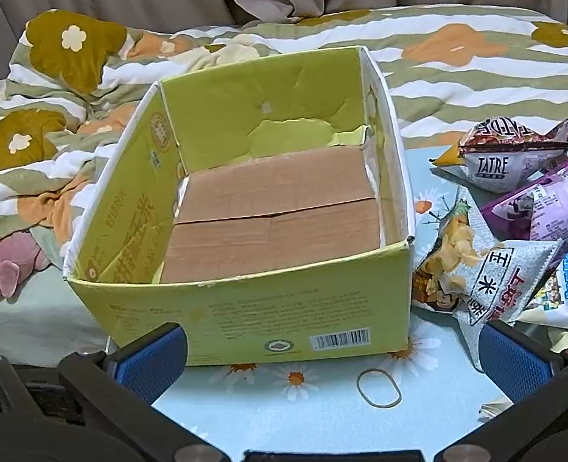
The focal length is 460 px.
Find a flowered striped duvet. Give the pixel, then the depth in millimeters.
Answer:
(493, 55), 1009 millimeters

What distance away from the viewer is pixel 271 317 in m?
0.300

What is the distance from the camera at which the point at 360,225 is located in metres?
0.442

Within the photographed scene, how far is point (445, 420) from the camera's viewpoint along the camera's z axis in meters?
0.304

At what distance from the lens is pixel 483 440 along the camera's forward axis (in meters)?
0.063

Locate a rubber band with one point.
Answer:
[378, 389]

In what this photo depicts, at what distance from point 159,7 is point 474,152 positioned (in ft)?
4.661

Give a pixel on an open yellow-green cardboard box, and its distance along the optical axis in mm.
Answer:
(243,323), 305 mm

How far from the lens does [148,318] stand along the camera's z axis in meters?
0.305

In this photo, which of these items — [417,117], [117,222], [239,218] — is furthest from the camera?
[417,117]

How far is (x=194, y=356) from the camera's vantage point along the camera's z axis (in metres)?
0.344

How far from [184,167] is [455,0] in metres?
1.324

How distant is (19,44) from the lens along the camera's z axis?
42.03 inches

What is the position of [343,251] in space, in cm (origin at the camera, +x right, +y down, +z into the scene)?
(5.6, 1.9, 42.3)

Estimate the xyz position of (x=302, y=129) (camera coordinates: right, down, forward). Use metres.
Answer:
(0.021, -0.120, 0.531)

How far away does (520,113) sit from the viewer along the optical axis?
0.844 m

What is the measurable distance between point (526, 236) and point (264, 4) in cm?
118.6

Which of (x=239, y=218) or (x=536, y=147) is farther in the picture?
(x=239, y=218)

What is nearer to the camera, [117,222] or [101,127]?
[117,222]

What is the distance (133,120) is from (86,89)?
33.58 inches

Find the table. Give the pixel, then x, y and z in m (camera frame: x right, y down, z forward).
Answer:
[280, 415], at (-0.005, 0.144, 0.336)
